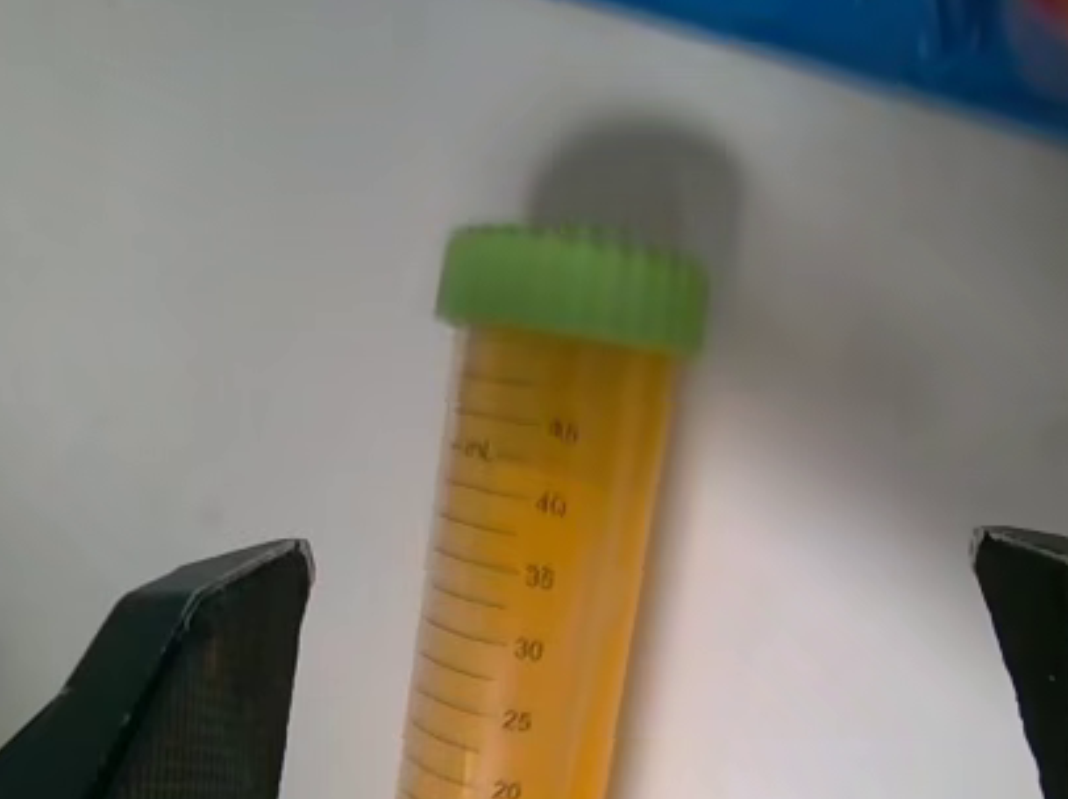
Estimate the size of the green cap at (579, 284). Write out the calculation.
Actual span ~ 3.4 cm
Edge pixels: (442, 266), (706, 301)
Span in the image = sqrt((706 - 442)**2 + (301 - 266)**2) = 266 px
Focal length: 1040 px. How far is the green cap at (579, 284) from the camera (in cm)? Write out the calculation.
Distance = focal length * actual span / span in the image = 1040 * 3.4 / 266 = 13.3 cm
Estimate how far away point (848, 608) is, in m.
0.14
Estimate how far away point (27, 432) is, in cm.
18.7
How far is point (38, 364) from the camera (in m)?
0.18
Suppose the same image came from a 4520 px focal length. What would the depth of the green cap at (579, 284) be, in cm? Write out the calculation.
Distance = focal length * actual span / span in the image = 4520 * 3.4 / 266 = 57.8 cm
